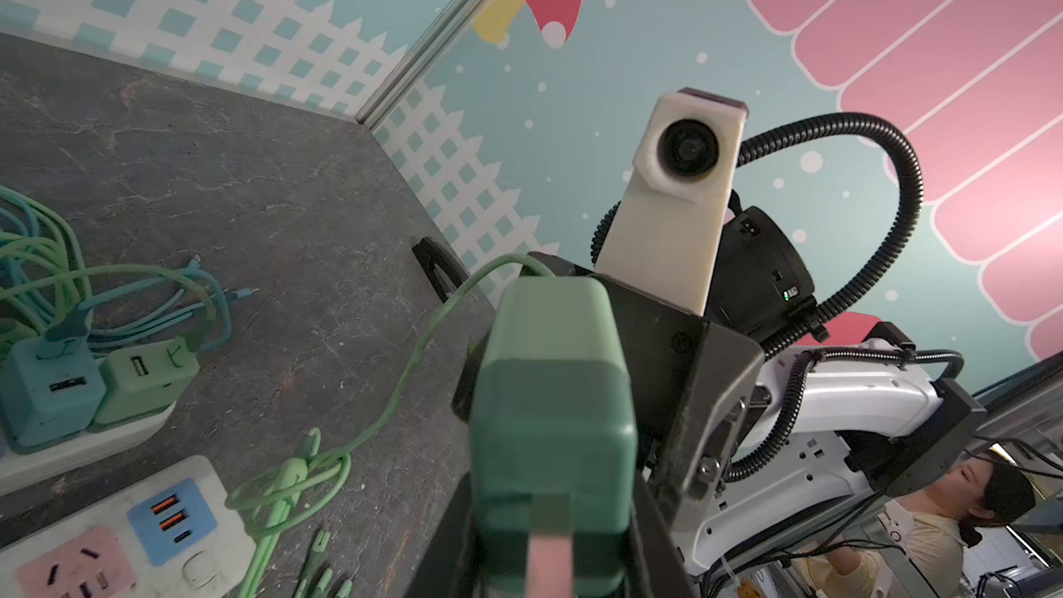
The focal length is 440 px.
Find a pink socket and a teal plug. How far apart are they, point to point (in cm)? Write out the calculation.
Pink socket: at (76, 582), depth ~ 20.9 cm
Teal plug: at (47, 393), depth ~ 20.8 cm
Offset in the image plane ~ 8.6 cm
Depth offset = 20.9 - 20.8 = 0.1 cm
Total distance = sqrt(offset in the image plane**2 + depth offset**2) = sqrt(8.6**2 + 0.1**2) = 8.6 cm
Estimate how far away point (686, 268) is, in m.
0.178
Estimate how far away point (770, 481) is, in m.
0.439
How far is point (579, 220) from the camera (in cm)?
79.2
